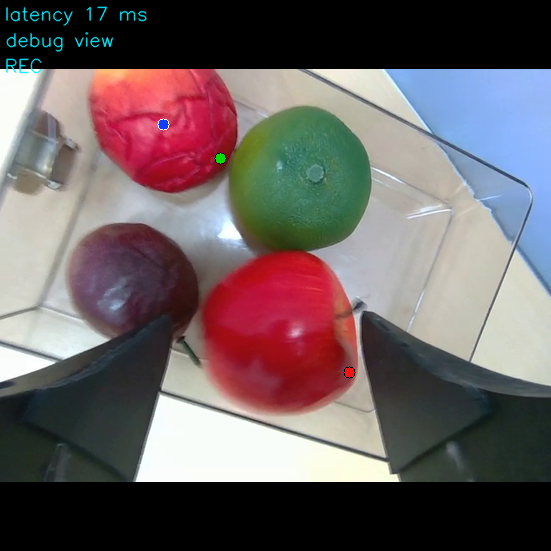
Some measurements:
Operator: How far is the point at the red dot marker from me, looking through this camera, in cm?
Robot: 13.5
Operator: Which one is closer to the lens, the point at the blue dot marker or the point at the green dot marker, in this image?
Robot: point at the blue dot marker
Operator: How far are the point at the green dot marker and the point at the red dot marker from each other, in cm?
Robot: 11.1
